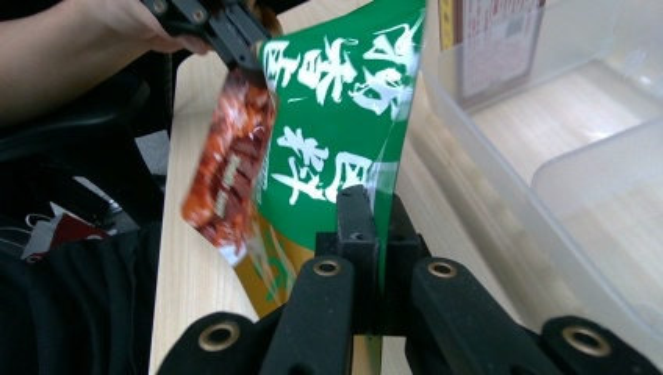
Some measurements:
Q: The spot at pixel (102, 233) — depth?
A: 111.9 cm.
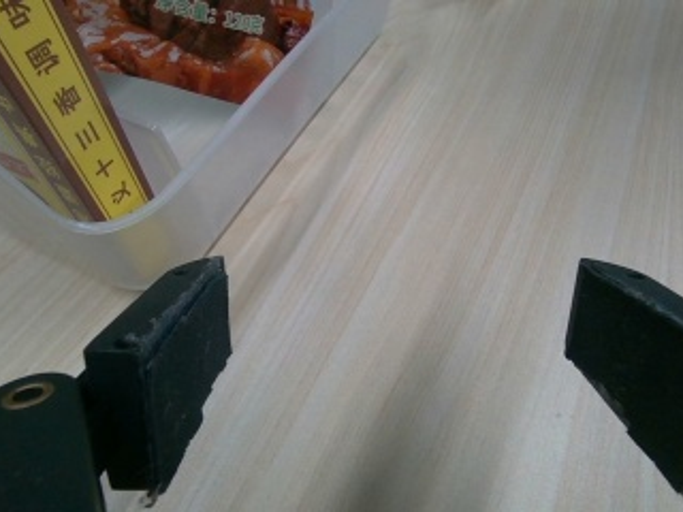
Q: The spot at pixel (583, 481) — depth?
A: 14.0 cm.
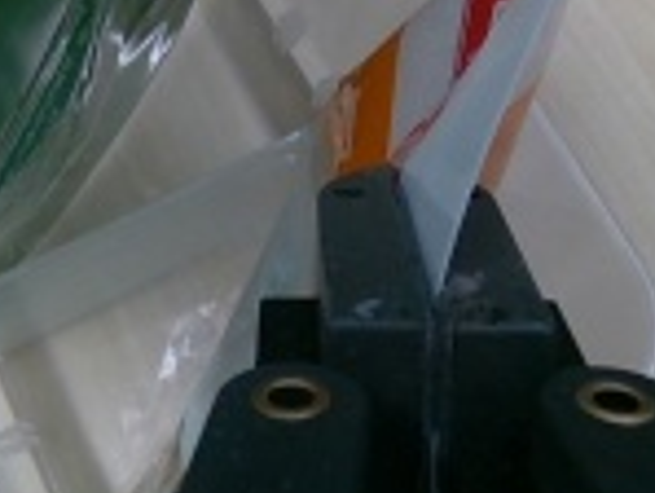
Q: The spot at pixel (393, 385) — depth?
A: 8.0 cm.
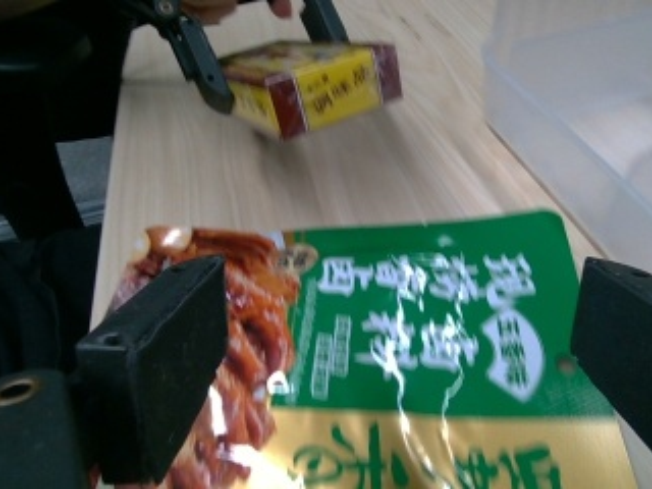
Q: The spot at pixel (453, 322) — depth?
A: 19.5 cm.
